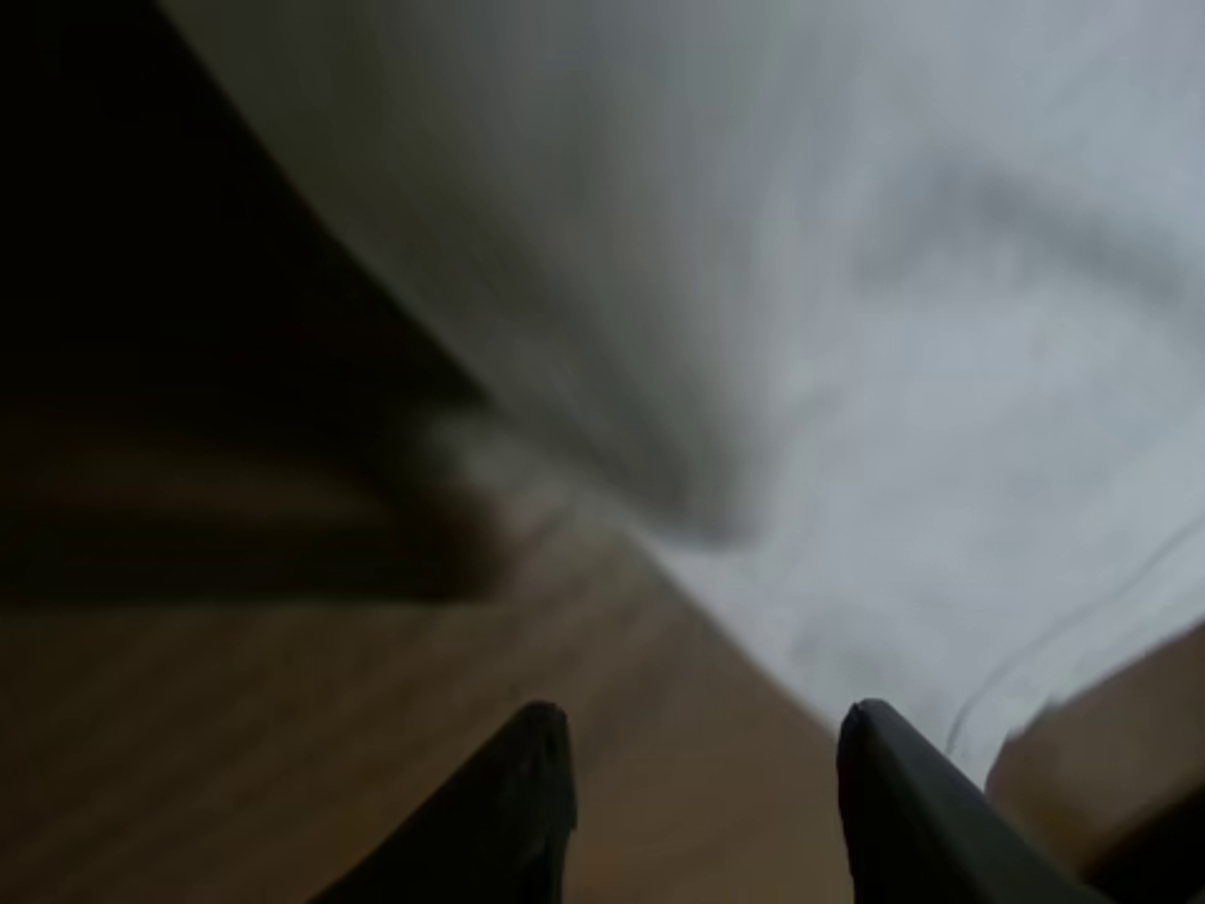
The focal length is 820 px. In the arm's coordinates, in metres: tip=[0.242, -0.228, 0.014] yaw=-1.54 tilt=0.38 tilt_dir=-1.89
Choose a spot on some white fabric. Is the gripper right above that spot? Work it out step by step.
White fabric: pixel (990, 290)
Spot straight below the gripper: (637, 596)
Error right in the picture ~ 0.049 m
Error up in the picture ~ 0.041 m
Picture right, in the arm's axes = (cos(yaw), sin(yaw)) = (cos(-1.54), sin(-1.54)) = (0.031, -1.000)
Picture up, in the arm's axes = (-sin(yaw), cos(yaw)) = (1.000, 0.031)
Move = error right * picture right + error up * picture up = 0.049 * (0.031, -1.000) + 0.041 * (1.000, 0.031) = (0.043, -0.048) m
Goal = tip + move = (0.242, -0.228) + (0.043, -0.048) = (0.285, -0.276) m
Length of the move = sqrt(0.043**2 + (-0.048)**2) = 0.064 m
Lined up (within 0.02 m)? 0.064 >= 0.02, so no
